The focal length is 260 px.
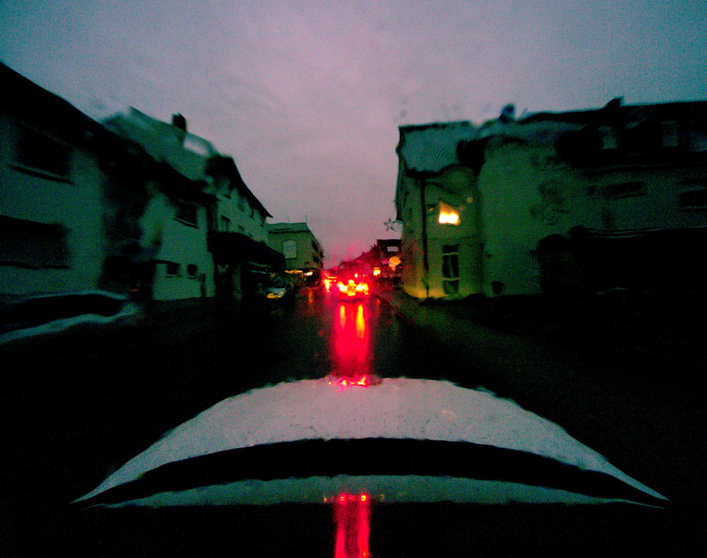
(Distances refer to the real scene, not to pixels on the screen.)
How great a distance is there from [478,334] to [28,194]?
13351 millimetres

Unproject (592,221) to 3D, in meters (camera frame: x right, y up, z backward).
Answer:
(11.71, 2.75, -13.26)

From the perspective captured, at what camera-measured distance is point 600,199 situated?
520 inches

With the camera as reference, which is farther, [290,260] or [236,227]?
[290,260]

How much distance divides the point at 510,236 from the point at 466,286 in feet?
10.5

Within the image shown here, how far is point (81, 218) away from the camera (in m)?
9.34

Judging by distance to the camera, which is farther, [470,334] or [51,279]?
[51,279]

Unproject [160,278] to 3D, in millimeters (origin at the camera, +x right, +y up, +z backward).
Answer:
(-9727, -58, -13000)

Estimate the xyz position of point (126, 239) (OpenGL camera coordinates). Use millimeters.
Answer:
(-9938, 1618, -11343)

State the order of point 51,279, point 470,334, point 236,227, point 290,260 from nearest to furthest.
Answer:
1. point 470,334
2. point 51,279
3. point 236,227
4. point 290,260

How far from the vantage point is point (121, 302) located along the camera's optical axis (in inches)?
222

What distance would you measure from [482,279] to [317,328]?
31.7ft

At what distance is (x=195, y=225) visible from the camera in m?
16.1

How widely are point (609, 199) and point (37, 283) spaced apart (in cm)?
2342

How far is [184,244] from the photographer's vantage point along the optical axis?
14.9m

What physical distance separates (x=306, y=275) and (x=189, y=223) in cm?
3929

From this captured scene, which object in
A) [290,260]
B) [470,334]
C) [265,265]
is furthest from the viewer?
[290,260]

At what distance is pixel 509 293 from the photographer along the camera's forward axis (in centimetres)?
1303

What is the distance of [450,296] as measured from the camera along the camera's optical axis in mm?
13982

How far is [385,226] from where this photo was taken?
78.0 ft

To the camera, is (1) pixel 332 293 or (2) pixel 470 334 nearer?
(2) pixel 470 334

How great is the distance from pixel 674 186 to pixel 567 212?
5094mm

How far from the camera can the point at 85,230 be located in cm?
951
